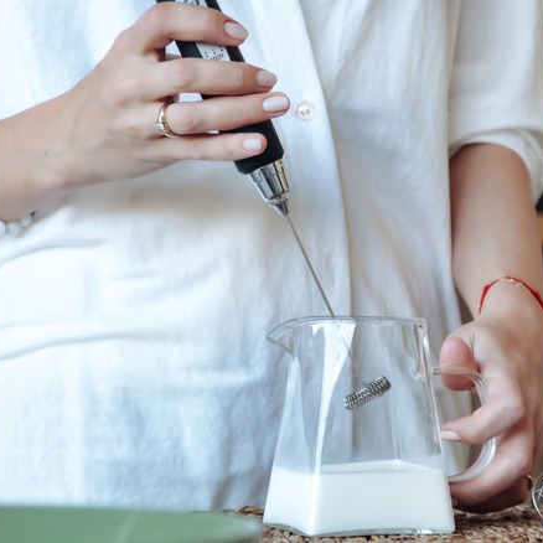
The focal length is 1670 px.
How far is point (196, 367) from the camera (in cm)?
105.0
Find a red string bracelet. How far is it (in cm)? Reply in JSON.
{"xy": [516, 283], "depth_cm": 112.1}
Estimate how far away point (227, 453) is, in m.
1.066
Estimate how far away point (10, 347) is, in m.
1.040
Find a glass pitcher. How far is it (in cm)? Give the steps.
Location: (362, 437)
Endpoints: (352, 317), (370, 533)
Span in the image = sqrt((370 - 352)^2 + (533 - 317)^2) = 217 px
Real span ≈ 11.6 cm
Depth = focal length * real span / span in the image = 1670 * 11.6 / 217 = 89.3 cm
